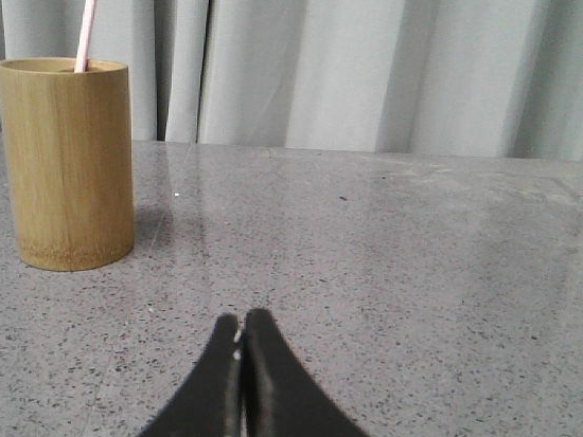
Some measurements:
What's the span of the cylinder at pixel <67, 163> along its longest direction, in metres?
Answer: 0.148 m.
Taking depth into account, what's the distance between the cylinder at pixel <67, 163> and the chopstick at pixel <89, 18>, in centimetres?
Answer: 10.4 cm.
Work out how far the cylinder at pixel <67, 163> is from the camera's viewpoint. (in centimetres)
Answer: 31.7 cm.
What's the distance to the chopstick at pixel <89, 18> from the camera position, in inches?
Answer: 13.7 in.
